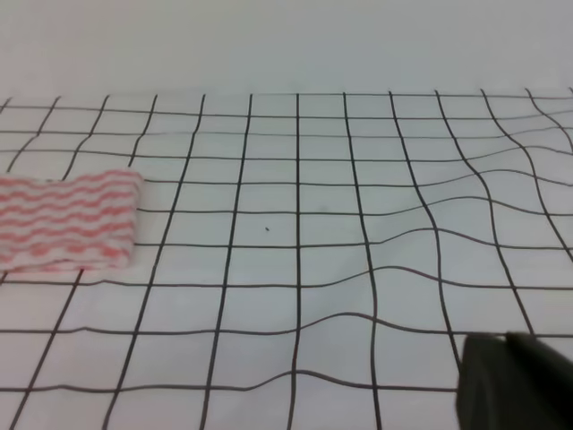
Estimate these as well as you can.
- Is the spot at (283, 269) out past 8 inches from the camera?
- yes
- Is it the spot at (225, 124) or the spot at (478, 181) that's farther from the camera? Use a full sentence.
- In terms of distance to the camera, between the spot at (225, 124) and the spot at (478, 181) the larger belongs to the spot at (225, 124).
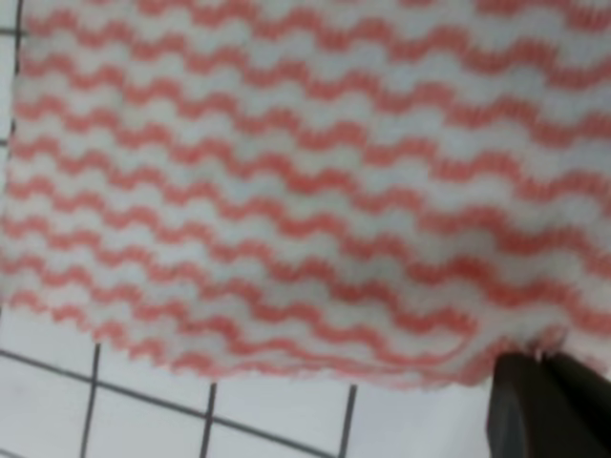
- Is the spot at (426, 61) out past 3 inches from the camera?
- yes
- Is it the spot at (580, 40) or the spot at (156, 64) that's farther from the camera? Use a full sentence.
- In terms of distance to the camera, between the spot at (580, 40) and the spot at (156, 64) the larger belongs to the spot at (156, 64).
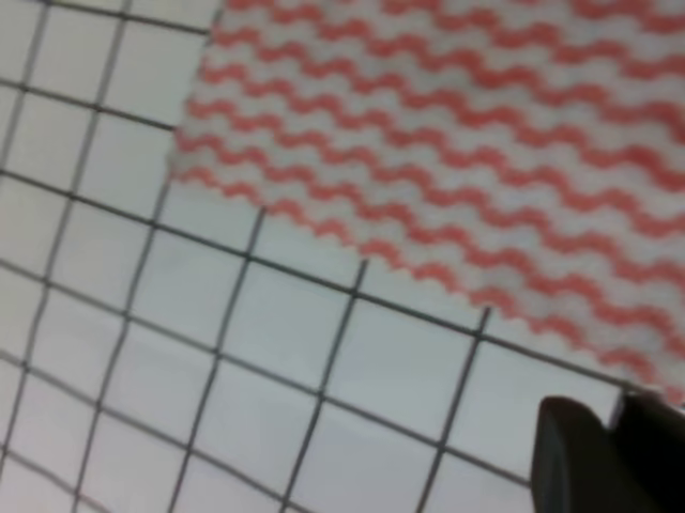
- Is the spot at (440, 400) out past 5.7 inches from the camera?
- yes
